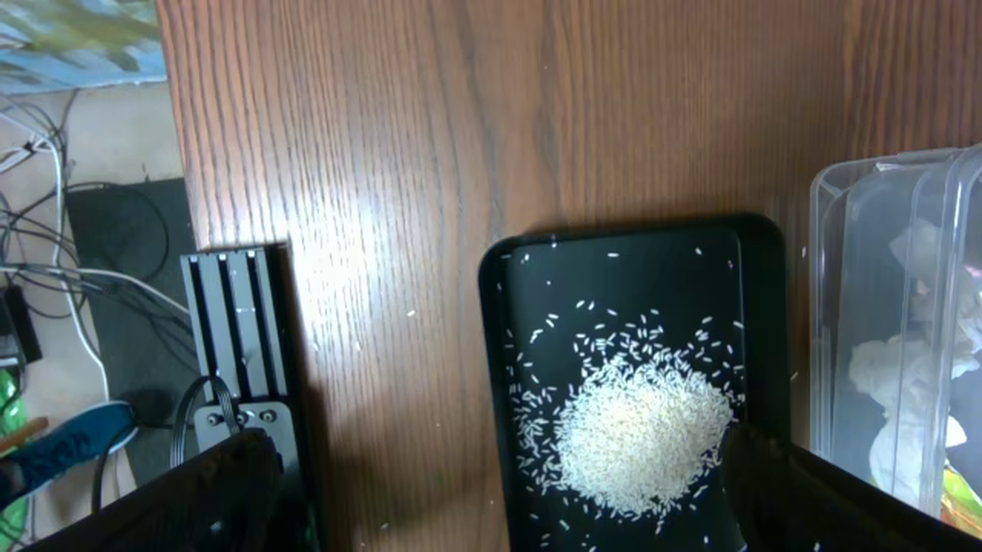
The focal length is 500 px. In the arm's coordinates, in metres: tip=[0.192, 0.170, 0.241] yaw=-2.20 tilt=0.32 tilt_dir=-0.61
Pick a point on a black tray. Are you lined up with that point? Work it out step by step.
Black tray: at (721, 281)
Spot straight below the gripper: (495, 275)
Offset right in the picture ~ 0.157 m
Offset up in the picture ~ -0.003 m
Picture right, in the arm's axes = (cos(yaw), sin(yaw)) = (cos(-2.20), sin(-2.20)) = (-0.589, -0.808)
Picture up, in the arm's axes = (-sin(yaw), cos(yaw)) = (0.808, -0.589)
Move = offset right * picture right + offset up * picture up = 0.157 * (-0.589, -0.808) + (-0.003) * (0.808, -0.589) = (-0.095, -0.125) m
New position = tip + move = (0.192, 0.170) + (-0.095, -0.125) = (0.097, 0.045) m
Length of the move = sqrt((-0.095)**2 + (-0.125)**2) = 0.157 m
Lined up (within 0.02 m)? 0.157 >= 0.02, so no
